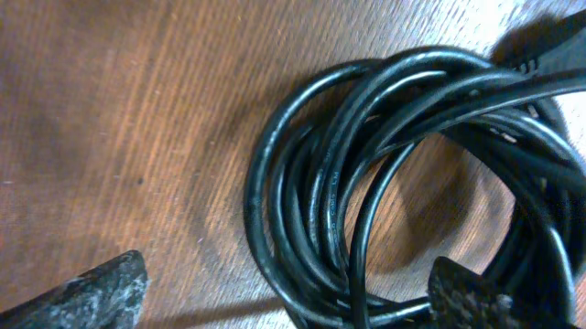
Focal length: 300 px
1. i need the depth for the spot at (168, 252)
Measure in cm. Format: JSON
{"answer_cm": 12}
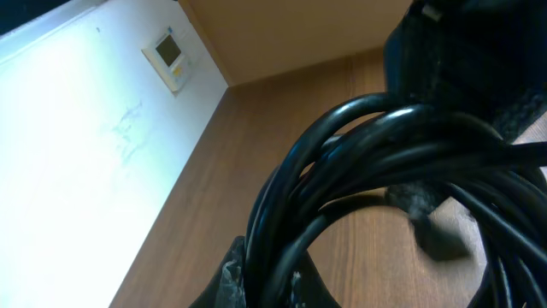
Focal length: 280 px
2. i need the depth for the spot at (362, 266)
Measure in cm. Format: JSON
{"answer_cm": 37}
